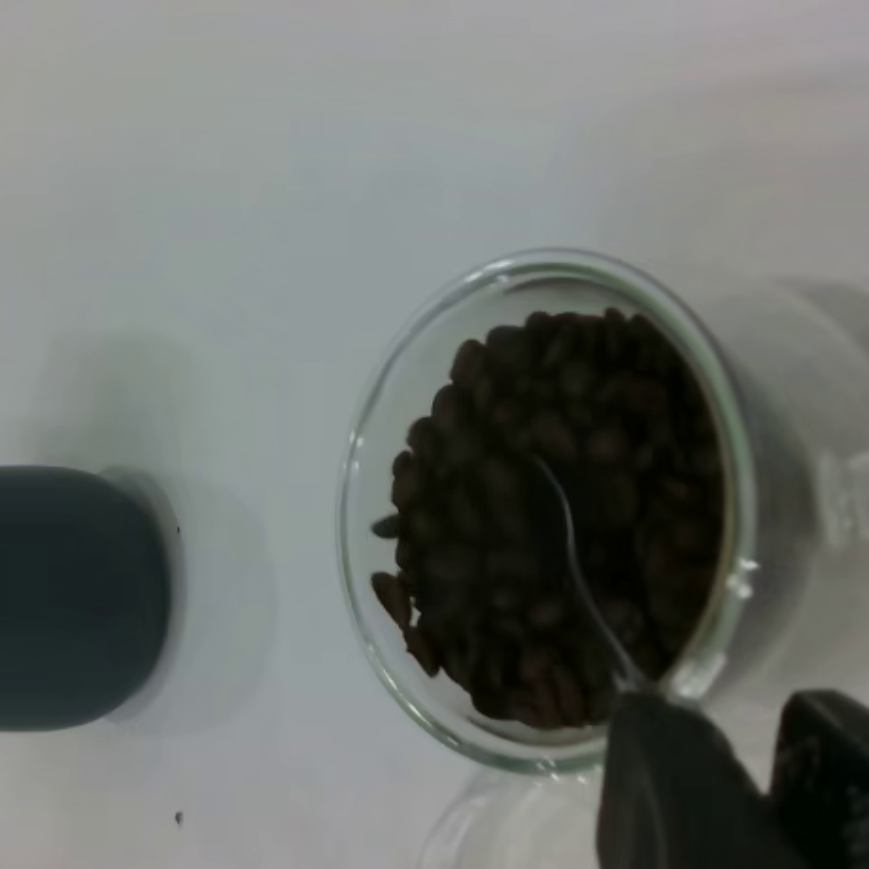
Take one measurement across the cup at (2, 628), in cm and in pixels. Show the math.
Actual size ≈ 8.6 cm
Edge pixels: (2, 467), (2, 730)
Size in pixels = 730 - 467 = 263 px
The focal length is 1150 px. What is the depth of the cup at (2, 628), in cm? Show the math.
Depth = focal length × actual size / size in pixels = 1150 × 8.6 / 263 = 37.6 cm
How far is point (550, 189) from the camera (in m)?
0.29
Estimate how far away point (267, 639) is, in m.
0.36
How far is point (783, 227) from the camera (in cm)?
24.5
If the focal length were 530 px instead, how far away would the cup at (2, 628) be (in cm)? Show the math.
Depth = focal length × actual size / size in pixels = 530 × 8.6 / 263 = 17.3 cm
